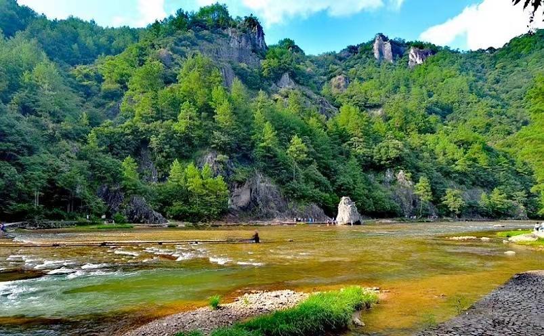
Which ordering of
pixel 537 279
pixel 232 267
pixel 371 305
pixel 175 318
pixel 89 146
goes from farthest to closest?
pixel 89 146, pixel 232 267, pixel 537 279, pixel 371 305, pixel 175 318

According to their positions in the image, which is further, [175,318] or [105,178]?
[105,178]

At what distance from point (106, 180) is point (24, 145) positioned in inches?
607

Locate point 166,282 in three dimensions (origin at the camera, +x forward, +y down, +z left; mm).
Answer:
(17969, 5605, 5156)

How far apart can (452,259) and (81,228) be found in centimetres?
5025

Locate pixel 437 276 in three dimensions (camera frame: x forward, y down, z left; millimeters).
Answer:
(19516, 5798, -8851)

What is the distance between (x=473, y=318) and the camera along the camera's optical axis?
11.6 metres

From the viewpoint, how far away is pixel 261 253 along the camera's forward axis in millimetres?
29062

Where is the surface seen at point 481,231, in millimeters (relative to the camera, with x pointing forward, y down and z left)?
(57375, 9930, -32818)

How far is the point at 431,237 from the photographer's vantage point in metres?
45.2

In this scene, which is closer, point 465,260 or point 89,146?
point 465,260

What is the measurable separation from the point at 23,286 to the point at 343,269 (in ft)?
53.7

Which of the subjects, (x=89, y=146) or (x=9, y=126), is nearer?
(x=9, y=126)

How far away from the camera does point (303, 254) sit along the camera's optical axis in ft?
94.2

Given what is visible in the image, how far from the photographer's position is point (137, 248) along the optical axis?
31.6 meters

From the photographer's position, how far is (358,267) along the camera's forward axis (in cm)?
2252

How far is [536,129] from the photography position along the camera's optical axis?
44219 mm

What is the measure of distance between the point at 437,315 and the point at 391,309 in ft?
5.03

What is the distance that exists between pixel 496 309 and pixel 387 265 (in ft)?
34.7

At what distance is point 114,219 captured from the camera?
6581 centimetres

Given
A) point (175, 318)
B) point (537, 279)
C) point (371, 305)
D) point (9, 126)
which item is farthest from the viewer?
point (9, 126)

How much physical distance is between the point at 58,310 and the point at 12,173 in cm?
5332

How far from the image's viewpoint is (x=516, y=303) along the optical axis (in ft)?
43.8
